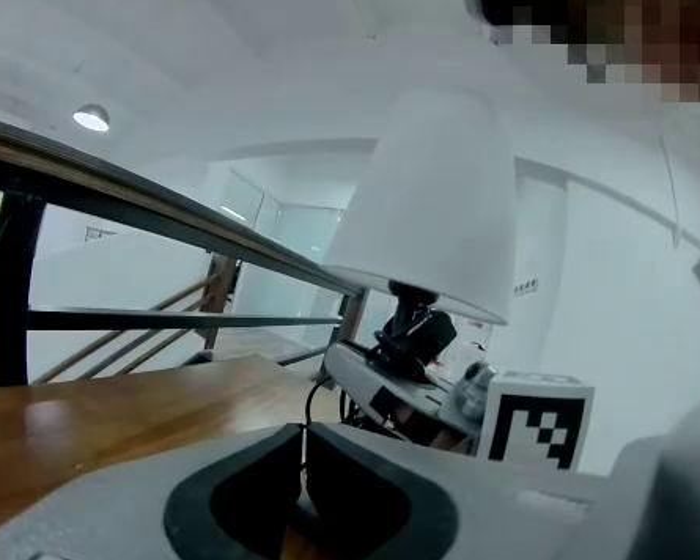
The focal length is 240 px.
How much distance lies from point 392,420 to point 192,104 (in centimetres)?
449.5

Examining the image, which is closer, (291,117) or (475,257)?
(475,257)

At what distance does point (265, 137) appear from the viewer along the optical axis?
2.144 meters

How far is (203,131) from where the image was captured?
2.533m

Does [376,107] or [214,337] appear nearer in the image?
[376,107]

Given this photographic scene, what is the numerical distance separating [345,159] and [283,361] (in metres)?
3.595

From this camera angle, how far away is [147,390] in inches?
8.95

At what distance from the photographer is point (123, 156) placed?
11.072 feet

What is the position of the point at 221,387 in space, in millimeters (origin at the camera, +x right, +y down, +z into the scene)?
(-205, 173, 321)

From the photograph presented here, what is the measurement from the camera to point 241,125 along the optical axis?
2.300 meters

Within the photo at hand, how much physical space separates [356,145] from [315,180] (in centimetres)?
234.5

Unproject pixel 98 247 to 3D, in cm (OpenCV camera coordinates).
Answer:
(-184.6, -31.0, 119.4)

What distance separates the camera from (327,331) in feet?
12.609

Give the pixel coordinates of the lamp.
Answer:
(423, 206)

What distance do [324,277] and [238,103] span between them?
2.833 metres

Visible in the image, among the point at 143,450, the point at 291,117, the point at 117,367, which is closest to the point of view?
the point at 143,450

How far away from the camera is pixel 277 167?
13.070 feet

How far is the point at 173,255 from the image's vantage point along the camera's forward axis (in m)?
1.796
